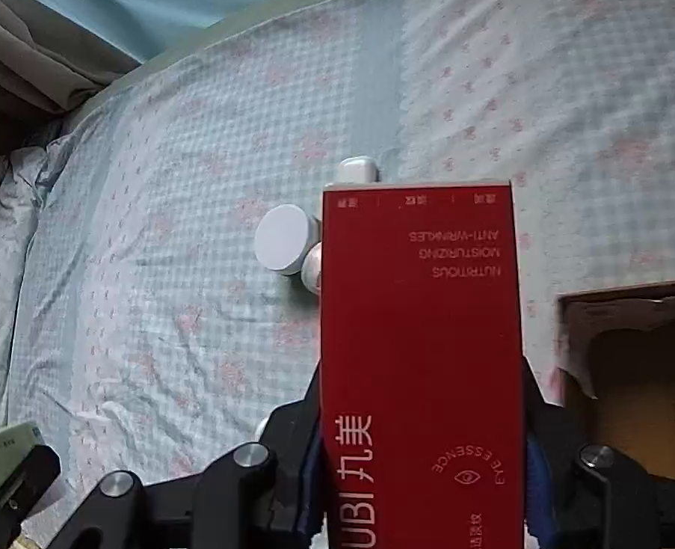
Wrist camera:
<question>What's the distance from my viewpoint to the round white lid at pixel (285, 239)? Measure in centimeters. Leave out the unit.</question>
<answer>45.8</answer>
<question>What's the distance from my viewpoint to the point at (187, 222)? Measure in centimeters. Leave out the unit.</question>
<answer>61.9</answer>
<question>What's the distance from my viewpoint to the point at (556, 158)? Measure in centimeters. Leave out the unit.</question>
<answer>38.1</answer>
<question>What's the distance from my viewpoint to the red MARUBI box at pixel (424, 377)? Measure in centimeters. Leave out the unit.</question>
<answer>8.6</answer>
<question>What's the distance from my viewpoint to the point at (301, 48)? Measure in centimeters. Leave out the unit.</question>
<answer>60.2</answer>
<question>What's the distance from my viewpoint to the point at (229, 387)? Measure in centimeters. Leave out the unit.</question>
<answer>51.0</answer>
